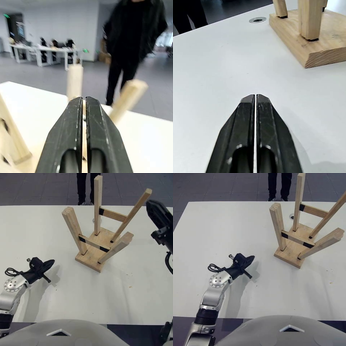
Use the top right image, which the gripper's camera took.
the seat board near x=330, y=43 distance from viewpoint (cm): 17
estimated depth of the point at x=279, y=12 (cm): 26
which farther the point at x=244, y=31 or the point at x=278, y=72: point at x=244, y=31
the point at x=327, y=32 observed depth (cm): 19
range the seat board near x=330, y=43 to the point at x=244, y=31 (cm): 23
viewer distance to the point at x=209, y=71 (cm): 20
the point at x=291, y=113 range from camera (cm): 12
